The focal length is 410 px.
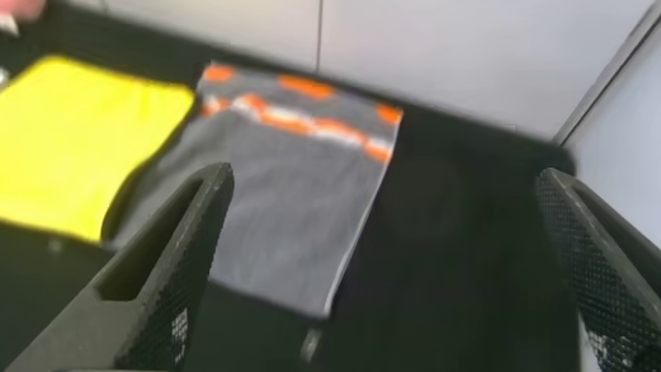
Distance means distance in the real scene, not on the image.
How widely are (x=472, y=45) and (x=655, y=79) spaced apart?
23.0 centimetres

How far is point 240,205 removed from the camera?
0.521 meters

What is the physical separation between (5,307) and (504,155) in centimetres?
65.8

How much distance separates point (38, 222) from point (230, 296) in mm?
245

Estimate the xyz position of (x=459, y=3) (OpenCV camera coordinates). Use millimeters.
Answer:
(176, -247, 553)

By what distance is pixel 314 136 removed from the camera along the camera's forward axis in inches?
23.80

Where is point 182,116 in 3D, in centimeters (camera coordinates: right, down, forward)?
(-21.1, -10.0, 60.2)

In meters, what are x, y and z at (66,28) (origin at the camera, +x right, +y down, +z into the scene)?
(-0.454, -0.271, 0.733)

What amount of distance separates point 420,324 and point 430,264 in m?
0.077

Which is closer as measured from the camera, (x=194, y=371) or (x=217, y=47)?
(x=194, y=371)

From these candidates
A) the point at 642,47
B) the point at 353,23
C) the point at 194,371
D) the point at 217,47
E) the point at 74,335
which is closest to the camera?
the point at 74,335

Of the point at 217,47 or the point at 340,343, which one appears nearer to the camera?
the point at 340,343

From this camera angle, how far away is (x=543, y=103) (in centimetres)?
61.7

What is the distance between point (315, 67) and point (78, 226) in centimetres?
42.8

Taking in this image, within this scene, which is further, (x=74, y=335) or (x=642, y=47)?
(x=642, y=47)

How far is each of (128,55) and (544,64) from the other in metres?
0.651

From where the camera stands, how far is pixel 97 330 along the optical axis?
7.2 cm

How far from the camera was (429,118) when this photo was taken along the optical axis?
65.6 cm

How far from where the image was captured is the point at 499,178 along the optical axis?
0.591 m

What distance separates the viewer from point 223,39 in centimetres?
73.1

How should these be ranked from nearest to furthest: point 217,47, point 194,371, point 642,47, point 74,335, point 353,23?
point 74,335 → point 194,371 → point 642,47 → point 353,23 → point 217,47

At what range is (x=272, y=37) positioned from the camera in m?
0.695

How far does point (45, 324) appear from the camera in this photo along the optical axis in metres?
0.434
